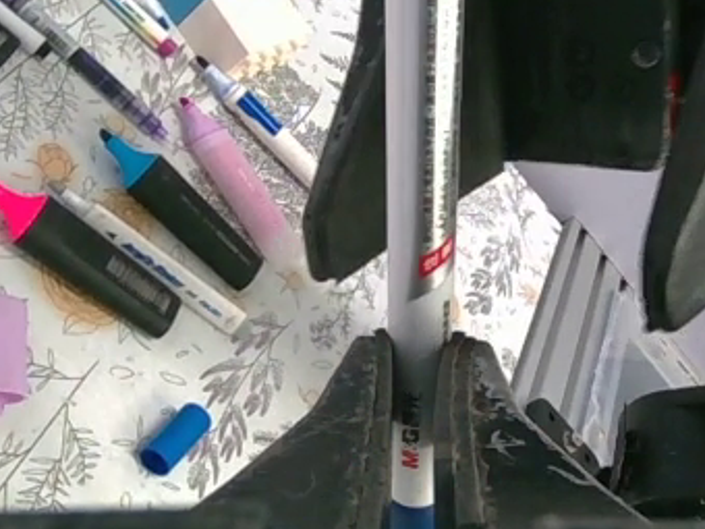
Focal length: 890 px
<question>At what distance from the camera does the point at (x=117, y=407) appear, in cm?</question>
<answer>Around 38.0 cm.</answer>
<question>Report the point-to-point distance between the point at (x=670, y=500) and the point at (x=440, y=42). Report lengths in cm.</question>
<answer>Around 35.3 cm.</answer>
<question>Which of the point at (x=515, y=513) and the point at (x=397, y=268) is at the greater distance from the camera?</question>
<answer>The point at (x=397, y=268).</answer>
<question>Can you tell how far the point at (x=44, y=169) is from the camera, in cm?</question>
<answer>Around 40.7 cm.</answer>
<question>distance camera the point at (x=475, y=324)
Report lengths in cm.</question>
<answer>Around 58.2 cm.</answer>
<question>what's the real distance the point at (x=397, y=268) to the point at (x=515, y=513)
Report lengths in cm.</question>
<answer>Around 5.9 cm.</answer>
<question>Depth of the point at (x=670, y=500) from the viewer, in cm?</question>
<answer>Around 40.9 cm.</answer>
